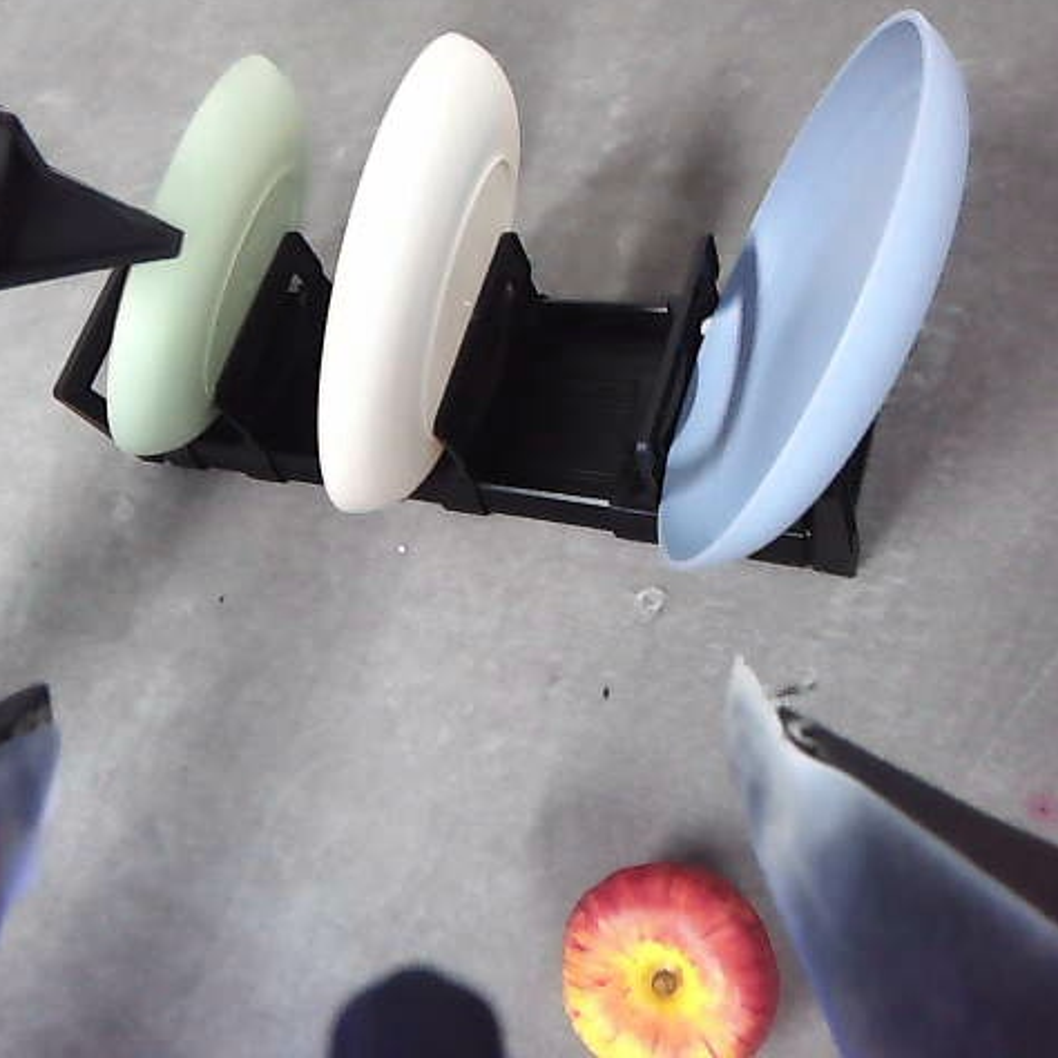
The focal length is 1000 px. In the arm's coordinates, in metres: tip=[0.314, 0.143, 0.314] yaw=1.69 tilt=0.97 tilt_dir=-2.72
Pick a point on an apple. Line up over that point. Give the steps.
Apple: at (672, 965)
Where the gripper would land: (686, 957)
Gap right in the picture ≈ -0.005 m
Gap up in the picture ≈ -0.001 m
Picture right, in the arm's axes = (cos(yaw), sin(yaw)) = (cos(1.69), sin(1.69)) = (-0.119, 0.993)
Picture up, in the arm's axes = (-sin(yaw), cos(yaw)) = (-0.993, -0.119)
Move = gap right * picture right + gap up * picture up = -0.005 * (-0.119, 0.993) + (-0.001) * (-0.993, -0.119) = (0.002, -0.005) m
Goal = tip + move = (0.314, 0.143) + (0.002, -0.005) = (0.316, 0.138) m
Distance to move = sqrt(0.002^2 + (-0.005)^2) = 0.005 m
Already lined up (within 0.02 m)? 0.005 < 0.02, so yes
